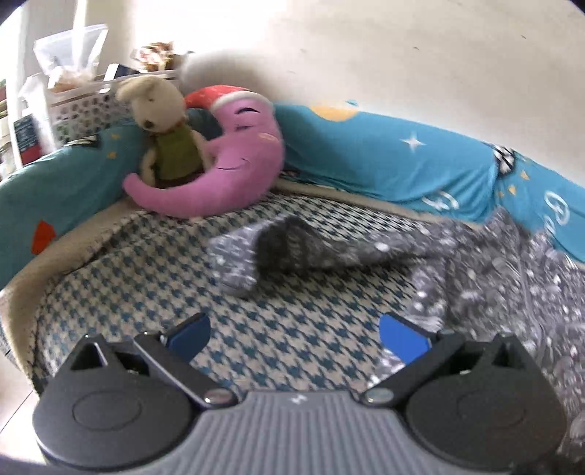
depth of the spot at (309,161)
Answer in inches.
21.8 inches
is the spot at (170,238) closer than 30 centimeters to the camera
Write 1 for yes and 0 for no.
0
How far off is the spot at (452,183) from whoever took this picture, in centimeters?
45.8 centimeters
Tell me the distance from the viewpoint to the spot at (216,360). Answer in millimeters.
241 millimeters
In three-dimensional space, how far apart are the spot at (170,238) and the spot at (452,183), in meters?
0.505 meters
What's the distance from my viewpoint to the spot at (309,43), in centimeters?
50.4 centimeters
